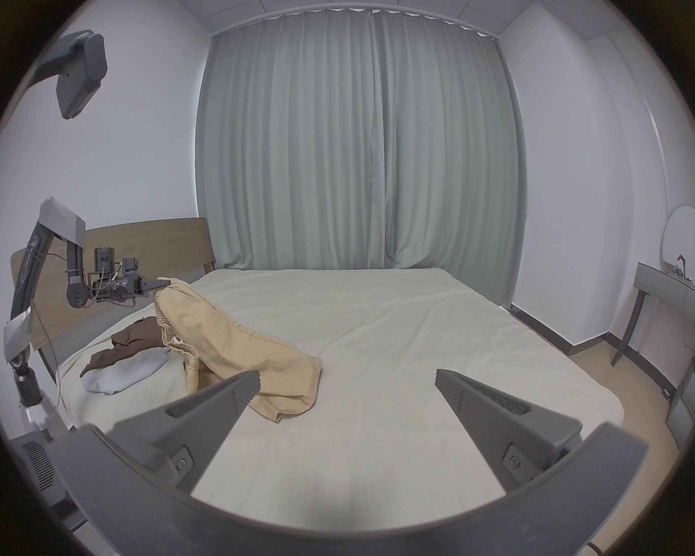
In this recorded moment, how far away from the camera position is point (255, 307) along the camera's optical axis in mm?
815

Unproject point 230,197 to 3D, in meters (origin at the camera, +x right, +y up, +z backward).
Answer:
(-0.947, 0.658, -1.302)

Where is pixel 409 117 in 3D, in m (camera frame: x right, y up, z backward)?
(0.463, 1.191, -1.082)

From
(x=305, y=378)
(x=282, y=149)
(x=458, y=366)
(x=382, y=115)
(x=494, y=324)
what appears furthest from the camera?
(x=282, y=149)

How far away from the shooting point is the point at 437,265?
1453 millimetres

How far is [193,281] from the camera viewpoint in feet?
4.01

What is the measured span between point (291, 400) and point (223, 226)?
5.046 ft

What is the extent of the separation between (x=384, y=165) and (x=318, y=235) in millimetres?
722

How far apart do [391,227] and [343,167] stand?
22.71 inches

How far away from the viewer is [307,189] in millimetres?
1306

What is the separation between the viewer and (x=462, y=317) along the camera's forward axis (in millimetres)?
700

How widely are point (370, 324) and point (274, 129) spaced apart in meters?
1.52

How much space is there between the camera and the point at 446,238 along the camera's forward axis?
1.36 meters

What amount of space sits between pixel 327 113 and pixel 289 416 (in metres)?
1.70

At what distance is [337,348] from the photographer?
0.55 meters

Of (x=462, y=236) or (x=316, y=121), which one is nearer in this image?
(x=316, y=121)

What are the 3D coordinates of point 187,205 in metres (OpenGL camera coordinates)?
(-1.327, 0.608, -1.198)

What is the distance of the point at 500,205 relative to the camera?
1213 millimetres

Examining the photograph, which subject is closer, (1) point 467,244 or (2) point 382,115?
(2) point 382,115

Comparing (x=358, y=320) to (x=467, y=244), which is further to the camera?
(x=467, y=244)

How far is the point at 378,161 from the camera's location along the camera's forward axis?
1192 millimetres

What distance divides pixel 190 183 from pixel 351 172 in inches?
53.68

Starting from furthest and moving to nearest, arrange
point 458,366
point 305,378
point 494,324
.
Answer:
point 494,324 → point 458,366 → point 305,378
